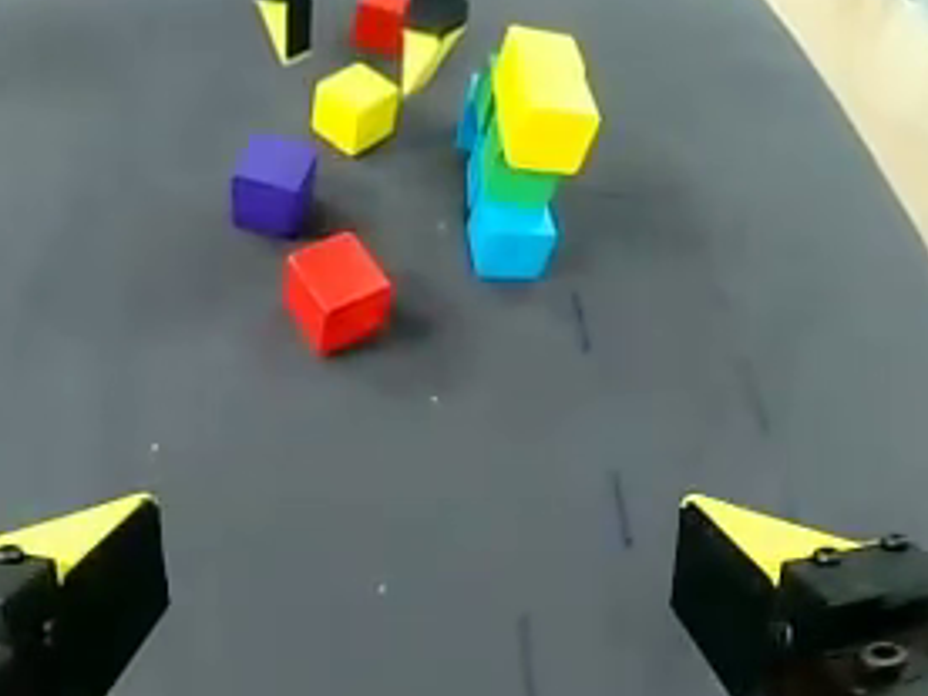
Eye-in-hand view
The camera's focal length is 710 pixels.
If pixels are streamed from the bottom row upward, does the yellow cube @ (x=351, y=105) arrive after the red cube @ (x=337, y=290)? -> Yes.
Ranked by vertical place in the image, with rank 1 nearest the top edge, which of the red cube @ (x=337, y=290) or the yellow cube @ (x=351, y=105) has the lower-numbered rank? -> The yellow cube.
Pushing the purple cube @ (x=270, y=189) leftward: does that bring it nearer the image centre? -> No.
